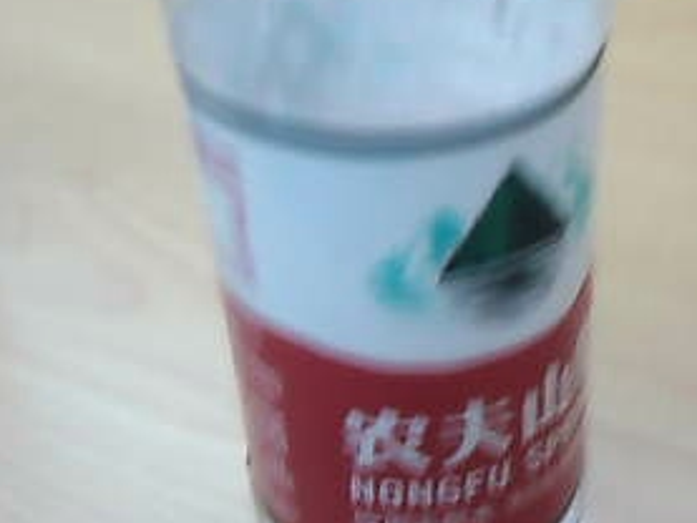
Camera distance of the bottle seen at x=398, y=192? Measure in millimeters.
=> 148 mm
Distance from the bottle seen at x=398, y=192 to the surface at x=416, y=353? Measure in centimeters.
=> 3 cm
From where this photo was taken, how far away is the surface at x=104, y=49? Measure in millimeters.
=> 434 mm
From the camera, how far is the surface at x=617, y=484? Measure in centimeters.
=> 25 cm
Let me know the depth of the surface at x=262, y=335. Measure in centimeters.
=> 17 cm
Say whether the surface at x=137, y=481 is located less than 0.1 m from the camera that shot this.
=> no
